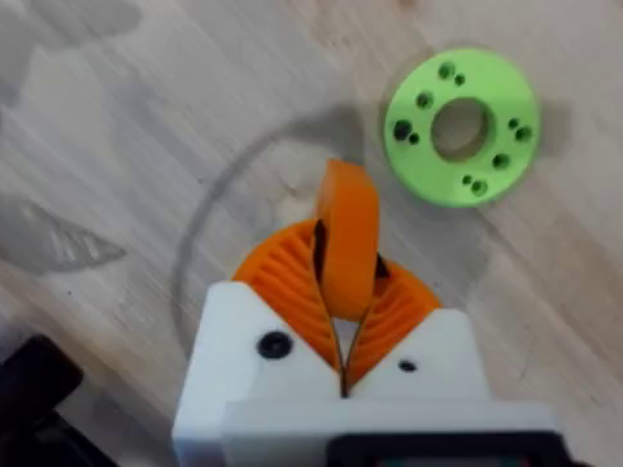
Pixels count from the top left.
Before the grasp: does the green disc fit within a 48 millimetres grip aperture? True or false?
false
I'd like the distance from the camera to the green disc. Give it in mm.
262 millimetres
